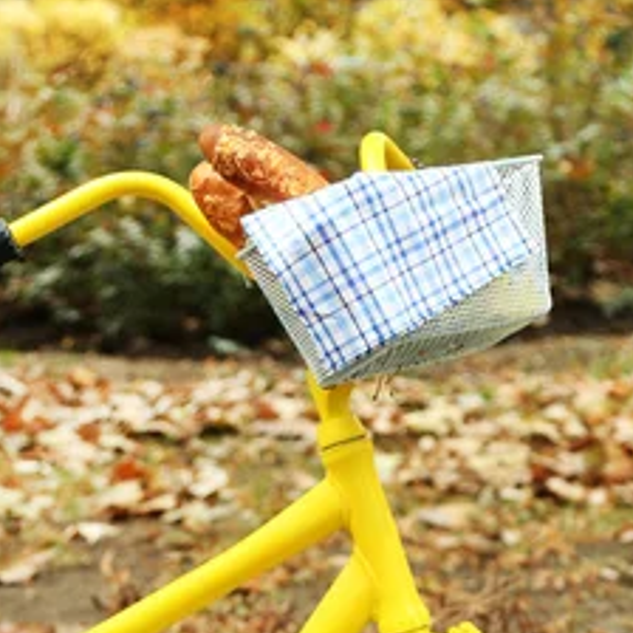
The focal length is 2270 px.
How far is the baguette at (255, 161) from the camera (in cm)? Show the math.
Edges: (203, 131), (304, 195)
Actual size ≈ 12.0 cm
Size in pixels = √((304 - 203)² + (195 - 131)²) = 120 px
Distance = focal length · actual size / size in pixels = 2270 · 12.0 / 120 = 227.0 cm
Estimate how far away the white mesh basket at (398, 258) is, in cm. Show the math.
Edges: (247, 270), (544, 210)
Actual size ≈ 30.5 cm
Size in pixels = √((544 - 247)² + (270 - 210)²) = 303 px
Distance = focal length · actual size / size in pixels = 2270 · 30.5 / 303 = 228.5 cm
